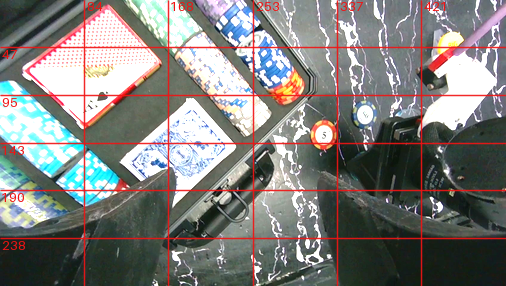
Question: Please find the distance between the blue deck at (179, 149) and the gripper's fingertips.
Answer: 4.7 inches

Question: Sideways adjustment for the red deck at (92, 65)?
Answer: Left by 5.2 inches

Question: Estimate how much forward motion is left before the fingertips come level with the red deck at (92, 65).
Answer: 4.5 inches

